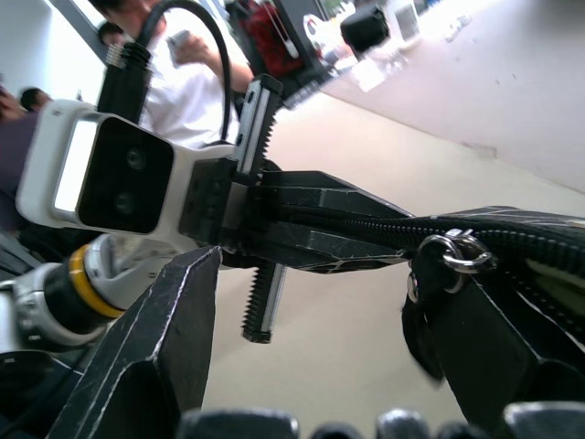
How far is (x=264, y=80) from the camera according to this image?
0.149 meters

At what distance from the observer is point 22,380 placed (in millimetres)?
253

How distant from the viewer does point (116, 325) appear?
2.58 inches

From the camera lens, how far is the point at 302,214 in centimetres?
12.2

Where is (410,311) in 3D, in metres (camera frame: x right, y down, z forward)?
(0.031, 0.023, 0.090)

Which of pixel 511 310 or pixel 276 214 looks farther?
pixel 276 214

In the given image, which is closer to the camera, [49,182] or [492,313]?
[492,313]

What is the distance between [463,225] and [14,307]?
0.938 ft

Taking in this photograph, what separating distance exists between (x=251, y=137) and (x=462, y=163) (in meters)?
0.222

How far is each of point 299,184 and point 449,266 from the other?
0.214 feet

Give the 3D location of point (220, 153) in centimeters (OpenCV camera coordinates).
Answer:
(-2.8, -2.7, 15.0)

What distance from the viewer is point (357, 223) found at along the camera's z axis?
0.103 metres

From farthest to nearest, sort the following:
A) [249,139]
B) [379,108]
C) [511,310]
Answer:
[379,108] → [249,139] → [511,310]

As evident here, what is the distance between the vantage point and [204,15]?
0.564 feet

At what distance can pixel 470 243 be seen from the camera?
0.074m

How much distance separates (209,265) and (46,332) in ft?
0.705

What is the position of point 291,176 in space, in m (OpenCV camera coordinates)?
(0.001, -0.016, 0.133)

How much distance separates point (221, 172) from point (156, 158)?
0.024 m

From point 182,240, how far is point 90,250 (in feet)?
0.430

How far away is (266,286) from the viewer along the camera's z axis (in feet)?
0.528

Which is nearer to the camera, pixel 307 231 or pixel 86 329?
pixel 307 231

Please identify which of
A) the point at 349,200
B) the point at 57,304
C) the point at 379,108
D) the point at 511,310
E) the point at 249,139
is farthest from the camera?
the point at 379,108

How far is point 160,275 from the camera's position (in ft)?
0.256
